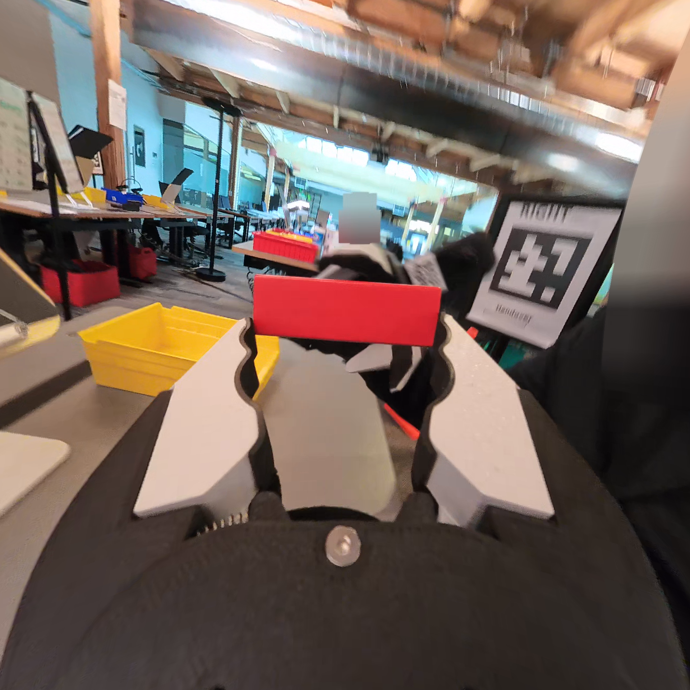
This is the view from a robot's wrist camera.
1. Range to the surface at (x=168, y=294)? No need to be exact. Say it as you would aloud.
Two hundred ninety-nine centimetres
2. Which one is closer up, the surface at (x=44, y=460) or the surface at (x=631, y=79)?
The surface at (x=44, y=460)
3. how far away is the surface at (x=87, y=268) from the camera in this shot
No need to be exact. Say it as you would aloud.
Two hundred forty-four centimetres
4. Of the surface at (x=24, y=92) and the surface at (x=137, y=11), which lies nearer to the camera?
The surface at (x=24, y=92)
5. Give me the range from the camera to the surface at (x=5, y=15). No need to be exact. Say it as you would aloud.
Four hundred twenty-six centimetres
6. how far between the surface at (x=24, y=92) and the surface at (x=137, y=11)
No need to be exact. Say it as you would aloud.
Four hundred two centimetres
